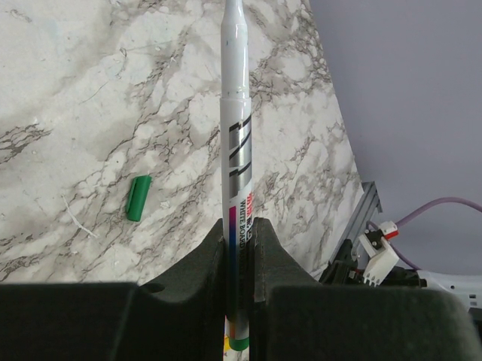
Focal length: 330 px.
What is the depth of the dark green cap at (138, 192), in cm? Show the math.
Actual size ≈ 4.1 cm
Edge pixels: (130, 220), (143, 175)
Apparent size = sqrt((143 - 130)^2 + (220 - 175)^2) = 47 px
Depth = focal length * actual size / apparent size = 330 * 4.1 / 47 = 28.8 cm
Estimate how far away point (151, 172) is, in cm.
30.8
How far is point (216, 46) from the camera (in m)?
0.396
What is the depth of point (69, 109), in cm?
25.2
